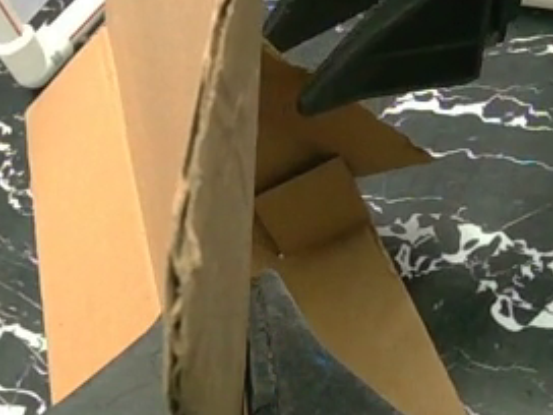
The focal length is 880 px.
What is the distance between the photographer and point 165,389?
90 millimetres

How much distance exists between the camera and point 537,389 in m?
0.421

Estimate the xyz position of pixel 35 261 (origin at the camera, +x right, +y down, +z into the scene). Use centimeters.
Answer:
(-15.9, 3.5, 57.7)

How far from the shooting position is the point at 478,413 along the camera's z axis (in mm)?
422

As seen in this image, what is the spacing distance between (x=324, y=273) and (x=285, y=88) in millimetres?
123

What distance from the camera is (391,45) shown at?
367 mm

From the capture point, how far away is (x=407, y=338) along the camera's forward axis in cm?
44.9

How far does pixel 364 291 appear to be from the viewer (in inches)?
18.43

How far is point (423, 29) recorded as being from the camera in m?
0.364

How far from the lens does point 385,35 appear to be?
0.361m

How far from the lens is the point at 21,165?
0.650 m

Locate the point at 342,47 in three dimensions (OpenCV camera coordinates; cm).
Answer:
(2.7, -6.7, 36.9)

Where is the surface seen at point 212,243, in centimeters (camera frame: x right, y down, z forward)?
(-0.6, 0.3, 8.2)
